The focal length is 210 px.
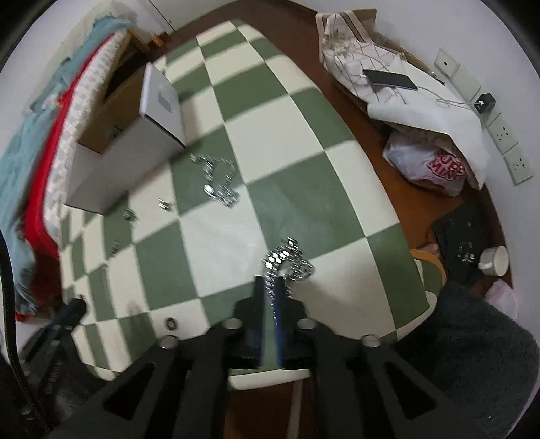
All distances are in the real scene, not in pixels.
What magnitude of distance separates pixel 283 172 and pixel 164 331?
0.200m

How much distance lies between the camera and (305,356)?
0.063 metres

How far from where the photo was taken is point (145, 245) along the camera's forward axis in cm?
20.4

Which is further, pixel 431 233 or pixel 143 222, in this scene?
pixel 431 233

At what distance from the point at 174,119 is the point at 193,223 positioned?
124mm

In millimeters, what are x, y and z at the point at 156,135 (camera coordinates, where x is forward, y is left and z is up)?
(171, 112, 94)

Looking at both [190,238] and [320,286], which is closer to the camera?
[320,286]

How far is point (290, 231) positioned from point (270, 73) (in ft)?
0.625

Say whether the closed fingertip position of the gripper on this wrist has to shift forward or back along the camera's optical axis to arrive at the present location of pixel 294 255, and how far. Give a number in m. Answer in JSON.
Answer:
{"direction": "forward", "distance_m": 0.031}

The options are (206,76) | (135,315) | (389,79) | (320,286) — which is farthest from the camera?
(389,79)

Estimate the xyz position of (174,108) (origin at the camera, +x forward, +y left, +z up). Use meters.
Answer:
(0.204, 0.115, 0.147)

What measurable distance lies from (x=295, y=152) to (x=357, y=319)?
0.486 ft

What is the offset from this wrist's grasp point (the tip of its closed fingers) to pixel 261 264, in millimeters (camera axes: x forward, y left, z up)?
(37, 7, 8)

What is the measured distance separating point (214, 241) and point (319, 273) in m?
0.095

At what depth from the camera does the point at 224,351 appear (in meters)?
0.062

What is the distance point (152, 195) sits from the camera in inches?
8.33

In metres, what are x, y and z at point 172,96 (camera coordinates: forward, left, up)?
(0.209, 0.125, 0.173)

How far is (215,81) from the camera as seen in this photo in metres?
0.219

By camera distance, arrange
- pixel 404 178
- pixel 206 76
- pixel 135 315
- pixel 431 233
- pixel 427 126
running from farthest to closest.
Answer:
pixel 404 178, pixel 431 233, pixel 427 126, pixel 206 76, pixel 135 315

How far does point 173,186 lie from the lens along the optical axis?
0.204 m

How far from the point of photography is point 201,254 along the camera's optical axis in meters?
0.182

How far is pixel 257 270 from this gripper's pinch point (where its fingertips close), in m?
0.039

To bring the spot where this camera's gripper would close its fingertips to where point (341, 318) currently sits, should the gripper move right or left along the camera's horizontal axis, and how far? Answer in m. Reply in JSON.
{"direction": "right", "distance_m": 0.055}

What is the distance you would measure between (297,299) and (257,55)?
29.9 cm

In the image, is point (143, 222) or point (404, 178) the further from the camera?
point (404, 178)

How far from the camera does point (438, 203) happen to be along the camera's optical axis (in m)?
0.492

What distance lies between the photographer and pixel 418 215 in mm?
514
